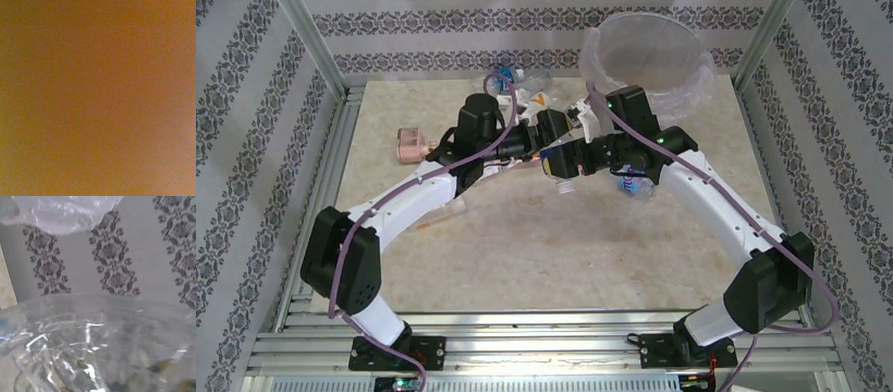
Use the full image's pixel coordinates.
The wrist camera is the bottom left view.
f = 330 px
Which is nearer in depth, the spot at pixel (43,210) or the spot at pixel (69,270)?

the spot at pixel (43,210)

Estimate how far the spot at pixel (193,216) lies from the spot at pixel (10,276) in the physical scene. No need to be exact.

0.37 m

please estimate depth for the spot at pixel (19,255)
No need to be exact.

0.70 m

